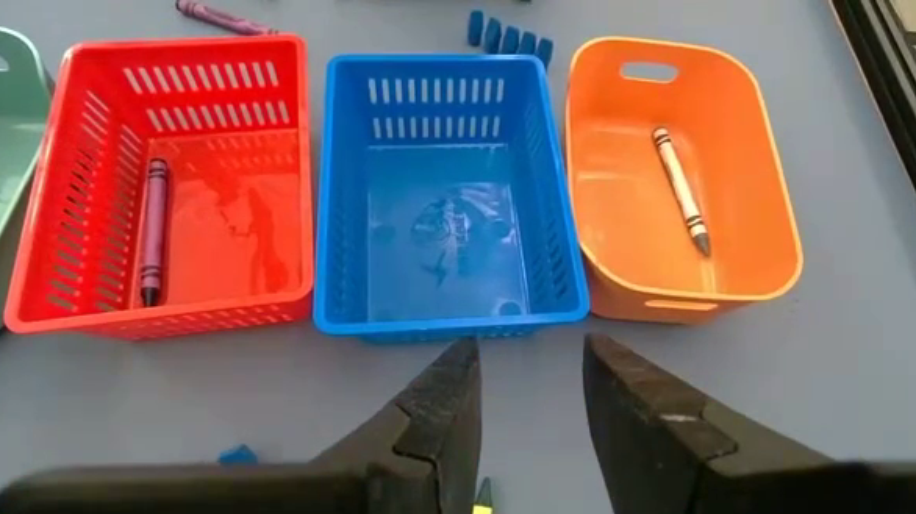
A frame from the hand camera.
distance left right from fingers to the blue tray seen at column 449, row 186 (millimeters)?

left by 30 mm

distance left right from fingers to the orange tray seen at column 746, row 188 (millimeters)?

right by 130 mm

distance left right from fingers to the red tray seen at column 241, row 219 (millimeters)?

left by 142 mm

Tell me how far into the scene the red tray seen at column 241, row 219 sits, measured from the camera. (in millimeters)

roughly 276 mm

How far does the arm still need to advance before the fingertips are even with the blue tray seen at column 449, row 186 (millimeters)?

roughly 202 mm

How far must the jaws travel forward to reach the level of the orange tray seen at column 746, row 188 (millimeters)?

roughly 175 mm

